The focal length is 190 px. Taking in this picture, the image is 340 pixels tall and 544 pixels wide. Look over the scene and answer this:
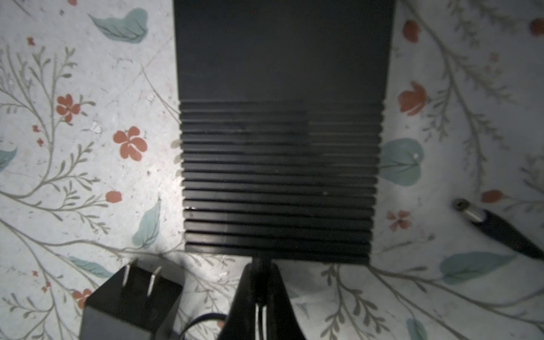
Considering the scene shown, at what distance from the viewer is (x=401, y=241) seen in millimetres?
89

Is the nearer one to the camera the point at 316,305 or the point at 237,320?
the point at 237,320

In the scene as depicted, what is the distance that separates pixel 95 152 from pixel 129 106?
0.099ft

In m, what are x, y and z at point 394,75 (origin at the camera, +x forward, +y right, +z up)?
(0.078, 0.054, 0.035)

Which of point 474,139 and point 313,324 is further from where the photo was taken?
point 313,324

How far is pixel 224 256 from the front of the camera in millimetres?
100

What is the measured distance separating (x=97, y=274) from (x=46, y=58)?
0.360ft

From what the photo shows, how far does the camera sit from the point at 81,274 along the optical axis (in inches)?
4.37

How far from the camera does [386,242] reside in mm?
89

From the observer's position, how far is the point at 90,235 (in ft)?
0.348

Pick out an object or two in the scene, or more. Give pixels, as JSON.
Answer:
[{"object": "small dark plug", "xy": [259, 263]}]

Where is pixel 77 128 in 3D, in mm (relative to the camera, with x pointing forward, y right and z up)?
(96, -93, 18)

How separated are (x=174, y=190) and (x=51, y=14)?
0.095m

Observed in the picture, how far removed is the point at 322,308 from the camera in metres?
0.098

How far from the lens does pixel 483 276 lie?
87mm

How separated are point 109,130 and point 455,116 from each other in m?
0.156

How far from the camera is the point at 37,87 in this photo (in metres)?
0.095
